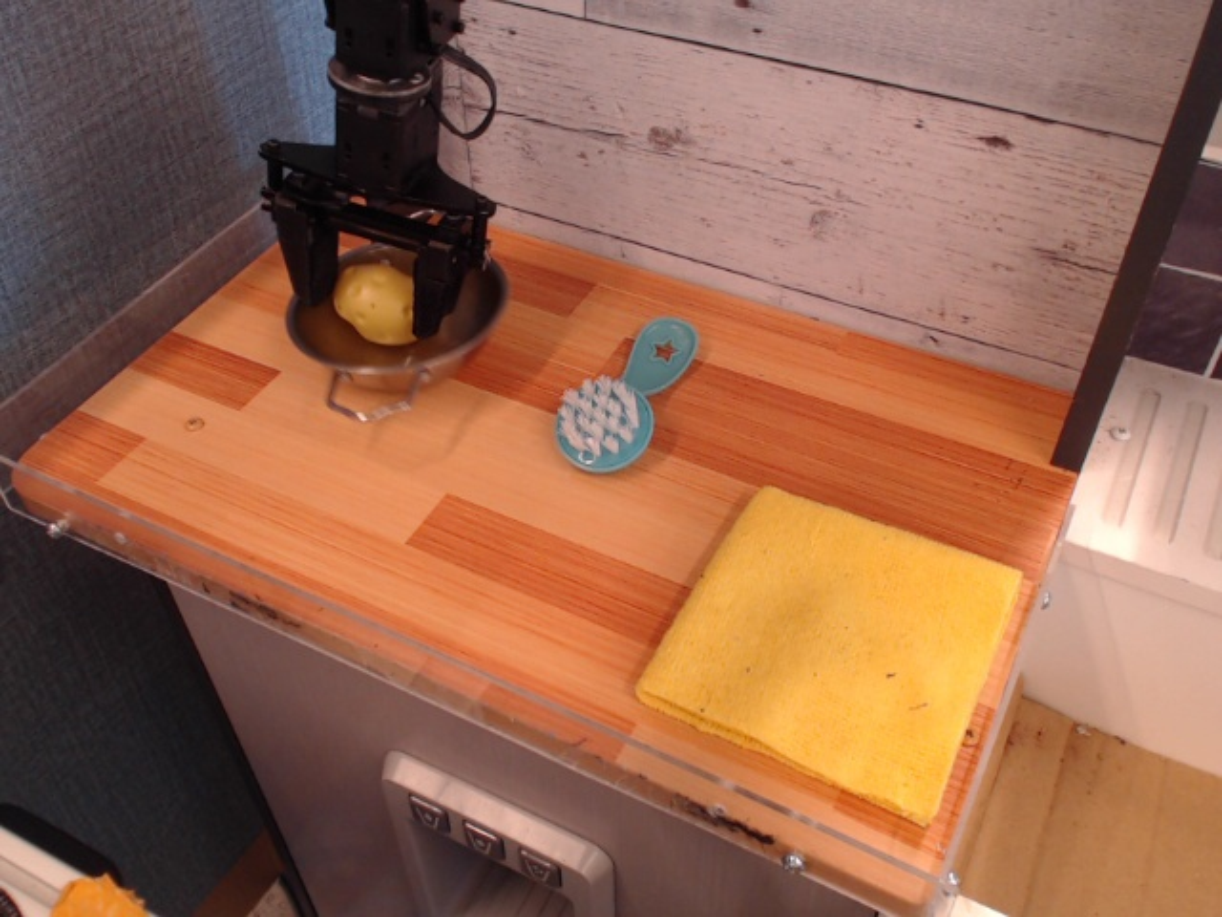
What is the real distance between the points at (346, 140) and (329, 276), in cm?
8.4
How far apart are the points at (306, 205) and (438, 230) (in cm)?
5.8
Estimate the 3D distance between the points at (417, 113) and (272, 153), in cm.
6.6
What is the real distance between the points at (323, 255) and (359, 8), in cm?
12.1
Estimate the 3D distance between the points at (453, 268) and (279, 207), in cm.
7.7
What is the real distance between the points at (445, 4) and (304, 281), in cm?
13.6
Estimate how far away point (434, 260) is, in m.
0.483
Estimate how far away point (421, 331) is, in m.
0.509
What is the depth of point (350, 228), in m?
0.495
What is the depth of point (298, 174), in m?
0.495
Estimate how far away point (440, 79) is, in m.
0.482
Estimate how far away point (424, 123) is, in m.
0.479
